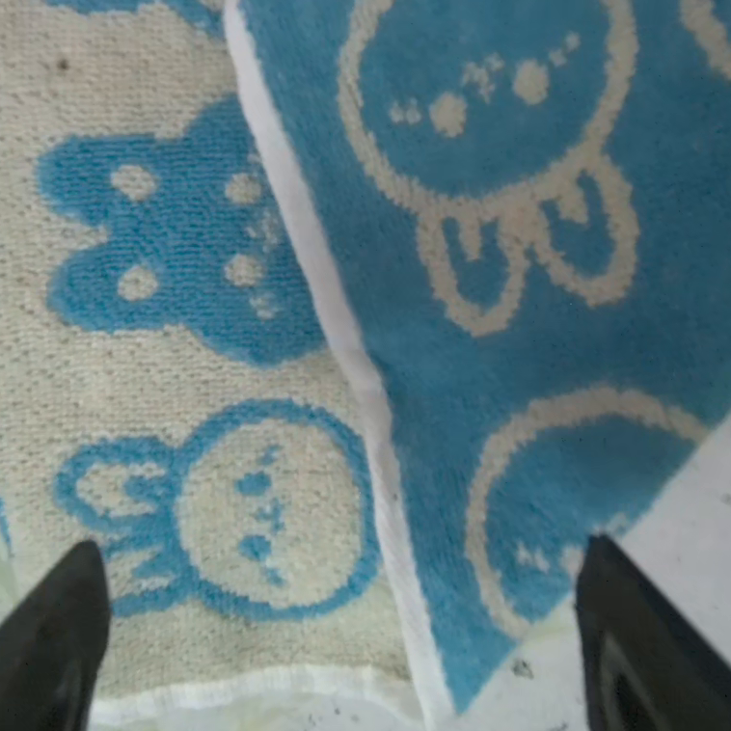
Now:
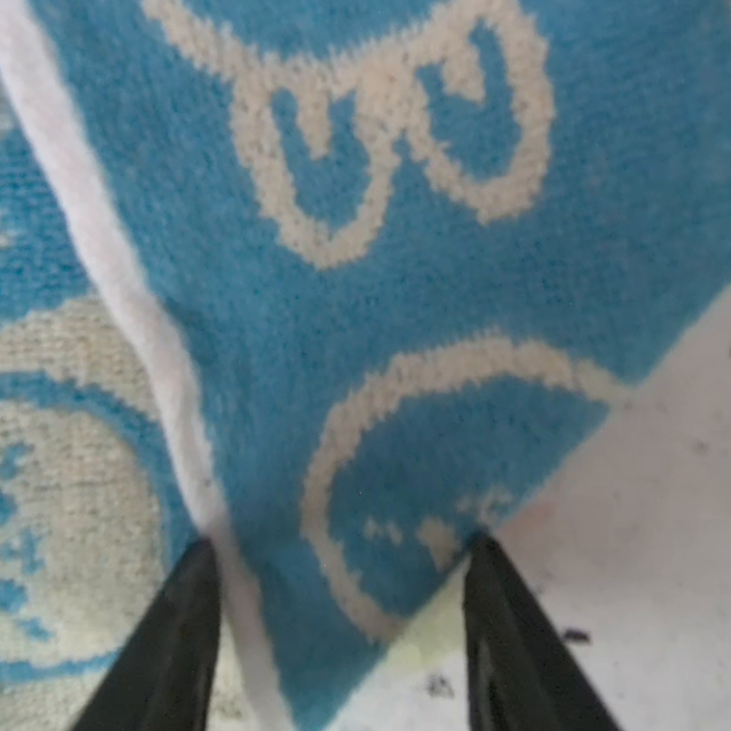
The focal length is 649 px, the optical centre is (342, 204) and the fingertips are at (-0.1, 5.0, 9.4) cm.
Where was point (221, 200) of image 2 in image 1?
[409, 286]
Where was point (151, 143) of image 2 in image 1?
[367, 250]
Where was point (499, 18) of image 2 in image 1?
[596, 170]
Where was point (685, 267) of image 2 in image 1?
out of view
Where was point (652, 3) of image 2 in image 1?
[704, 160]
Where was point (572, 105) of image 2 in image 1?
[651, 226]
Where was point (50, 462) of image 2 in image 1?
[293, 455]
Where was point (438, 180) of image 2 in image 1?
[557, 277]
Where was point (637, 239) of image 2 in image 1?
[703, 320]
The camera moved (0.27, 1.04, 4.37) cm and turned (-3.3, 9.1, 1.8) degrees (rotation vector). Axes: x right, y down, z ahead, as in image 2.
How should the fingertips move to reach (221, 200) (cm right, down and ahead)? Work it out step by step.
Same point in image 1: (409, 286)
Lens distortion: small, but non-square pixels can throw off triangulation
Estimated depth: about 8.4 cm
Right of the camera = (x - centre x) * depth / focal length = (221 - 342) * 8.4 / 649 = -1.6 cm
Down from the camera = (y - centre y) * depth / focal length = (200 - 204) * 8.4 / 649 = -0.1 cm
From the fingertips = (right, down, depth) - fingertips = (-1.6, -0.1, 8.4) - (-0.1, 5.0, 9.4) = (-1.5, -5.1, -1.0) cm
Would closing now pinch that exact spot? no
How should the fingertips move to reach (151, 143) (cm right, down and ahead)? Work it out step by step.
Same point in image 1: (367, 250)
Lens distortion: small, but non-square pixels can throw off triangulation
Estimated depth: about 8.0 cm
Right of the camera = (x - centre x) * depth / focal length = (151 - 342) * 8.0 / 649 = -2.4 cm
Down from the camera = (y - centre y) * depth / focal length = (143 - 204) * 8.0 / 649 = -0.8 cm
From the fingertips = (right, down, depth) - fingertips = (-2.4, -0.8, 8.0) - (-0.1, 5.0, 9.4) = (-2.3, -5.8, -1.4) cm
Would closing now pinch that exact spot? no
